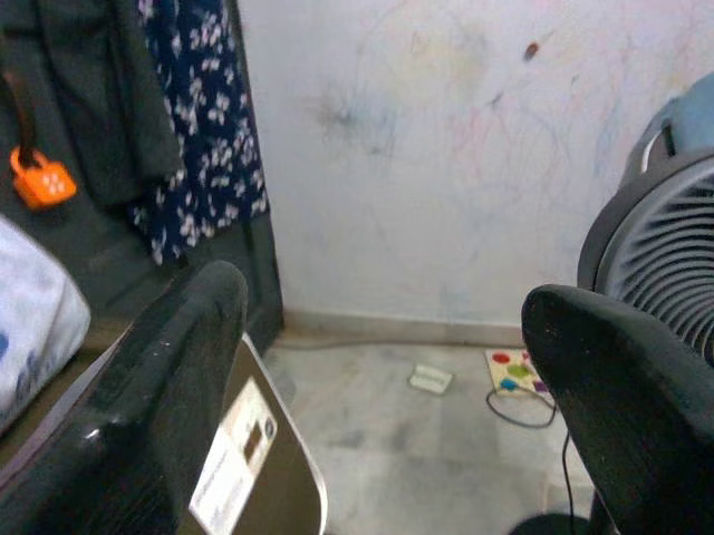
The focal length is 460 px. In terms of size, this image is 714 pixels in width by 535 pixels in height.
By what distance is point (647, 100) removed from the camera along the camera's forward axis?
3.543 ft

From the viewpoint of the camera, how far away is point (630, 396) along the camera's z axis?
68 millimetres

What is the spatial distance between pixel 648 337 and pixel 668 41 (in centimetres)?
126.6

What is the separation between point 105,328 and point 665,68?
1248mm

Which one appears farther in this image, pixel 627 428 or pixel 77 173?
pixel 77 173

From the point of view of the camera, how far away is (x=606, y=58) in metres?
1.06

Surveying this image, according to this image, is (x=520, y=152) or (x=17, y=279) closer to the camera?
(x=17, y=279)

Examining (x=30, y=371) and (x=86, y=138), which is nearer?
(x=30, y=371)

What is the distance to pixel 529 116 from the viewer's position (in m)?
1.15

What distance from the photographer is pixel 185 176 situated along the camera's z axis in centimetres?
91.7

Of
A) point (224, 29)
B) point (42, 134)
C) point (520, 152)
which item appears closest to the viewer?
point (42, 134)

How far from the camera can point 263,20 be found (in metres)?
1.17

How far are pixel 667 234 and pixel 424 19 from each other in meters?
0.91

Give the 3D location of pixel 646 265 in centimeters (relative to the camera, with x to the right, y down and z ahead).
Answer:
(27.5, -0.3, 43.3)

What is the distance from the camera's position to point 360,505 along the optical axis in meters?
0.97

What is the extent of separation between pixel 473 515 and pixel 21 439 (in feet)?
2.91

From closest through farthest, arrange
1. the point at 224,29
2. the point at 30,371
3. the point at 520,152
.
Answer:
1. the point at 30,371
2. the point at 224,29
3. the point at 520,152

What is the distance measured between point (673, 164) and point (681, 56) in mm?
830

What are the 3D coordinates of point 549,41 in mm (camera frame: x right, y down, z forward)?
(448, -540, 1068)

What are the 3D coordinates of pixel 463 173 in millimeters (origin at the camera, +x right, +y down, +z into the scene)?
(282, -262, 1242)

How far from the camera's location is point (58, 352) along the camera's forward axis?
31.8cm

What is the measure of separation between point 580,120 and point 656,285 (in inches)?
32.89

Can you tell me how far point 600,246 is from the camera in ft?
1.48
